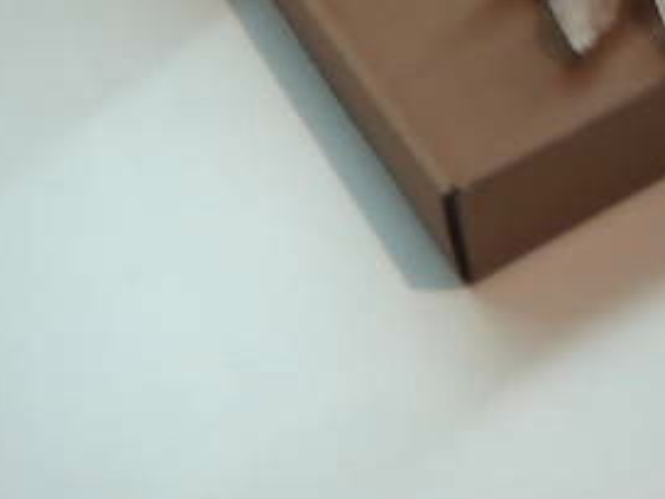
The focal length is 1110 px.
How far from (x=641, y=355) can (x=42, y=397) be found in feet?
0.633

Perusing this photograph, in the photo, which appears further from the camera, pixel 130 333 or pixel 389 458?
pixel 130 333

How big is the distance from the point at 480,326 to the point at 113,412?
0.122 meters

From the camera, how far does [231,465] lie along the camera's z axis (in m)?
0.351

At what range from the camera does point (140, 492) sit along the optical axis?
1.157ft

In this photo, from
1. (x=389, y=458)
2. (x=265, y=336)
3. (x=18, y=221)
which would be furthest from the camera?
(x=18, y=221)

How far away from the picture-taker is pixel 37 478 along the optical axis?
1.184ft

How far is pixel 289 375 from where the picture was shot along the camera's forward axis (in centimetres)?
36.1

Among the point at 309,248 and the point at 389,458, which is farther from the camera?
the point at 309,248

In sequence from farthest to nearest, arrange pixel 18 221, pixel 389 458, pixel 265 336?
pixel 18 221 → pixel 265 336 → pixel 389 458

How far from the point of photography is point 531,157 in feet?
1.025

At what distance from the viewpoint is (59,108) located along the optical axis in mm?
426

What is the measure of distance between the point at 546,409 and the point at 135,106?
0.190 meters

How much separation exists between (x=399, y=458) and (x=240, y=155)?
12.5 centimetres

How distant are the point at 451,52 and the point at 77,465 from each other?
0.634 ft

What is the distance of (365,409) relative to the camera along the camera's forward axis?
0.352 metres

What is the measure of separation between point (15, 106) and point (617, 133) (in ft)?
0.768

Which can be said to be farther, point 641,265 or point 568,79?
point 568,79

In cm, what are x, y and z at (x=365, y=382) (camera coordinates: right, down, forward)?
(1.0, 4.2, 35.5)

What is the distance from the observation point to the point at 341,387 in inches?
14.02

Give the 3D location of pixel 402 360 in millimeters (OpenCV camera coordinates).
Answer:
(22, 35, 357)

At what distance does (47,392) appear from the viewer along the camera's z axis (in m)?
0.374

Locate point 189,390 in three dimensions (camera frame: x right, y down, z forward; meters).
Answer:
(-0.047, 0.046, 0.365)
